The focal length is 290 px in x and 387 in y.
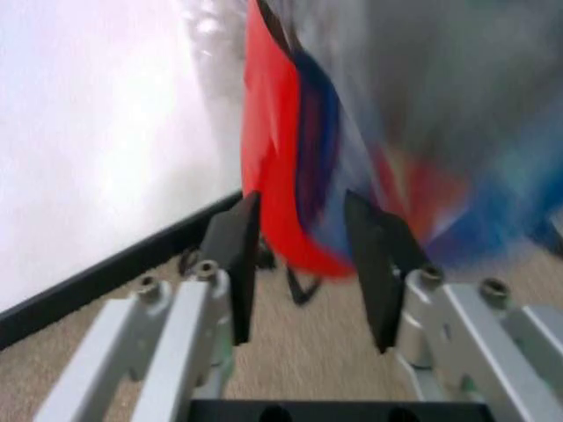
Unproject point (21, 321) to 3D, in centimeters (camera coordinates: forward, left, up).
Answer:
(45.3, 41.5, -13.3)

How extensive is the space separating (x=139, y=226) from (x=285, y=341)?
0.281 m

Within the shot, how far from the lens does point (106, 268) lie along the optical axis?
1.559 feet

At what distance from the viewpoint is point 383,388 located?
1.170ft

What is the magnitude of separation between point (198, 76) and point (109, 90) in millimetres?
120

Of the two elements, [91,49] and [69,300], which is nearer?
[91,49]

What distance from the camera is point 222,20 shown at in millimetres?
358

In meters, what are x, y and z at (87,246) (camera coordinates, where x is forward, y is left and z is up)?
(0.453, 0.308, -0.043)

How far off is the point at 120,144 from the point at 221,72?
6.67 inches

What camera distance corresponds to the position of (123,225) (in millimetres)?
464

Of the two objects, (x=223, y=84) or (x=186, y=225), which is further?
(x=186, y=225)

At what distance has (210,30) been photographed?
1.179ft

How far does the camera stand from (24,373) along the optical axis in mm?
437

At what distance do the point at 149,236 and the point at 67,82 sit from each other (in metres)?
0.210

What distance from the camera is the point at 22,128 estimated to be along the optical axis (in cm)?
35.6

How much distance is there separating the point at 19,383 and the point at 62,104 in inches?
12.84

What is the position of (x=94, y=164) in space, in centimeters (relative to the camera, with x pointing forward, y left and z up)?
(40.8, 26.7, 5.0)

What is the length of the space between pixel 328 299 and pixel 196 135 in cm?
28.3

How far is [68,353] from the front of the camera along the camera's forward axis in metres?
0.445

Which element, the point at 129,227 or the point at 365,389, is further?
the point at 129,227

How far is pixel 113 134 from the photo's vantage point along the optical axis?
15.85 inches
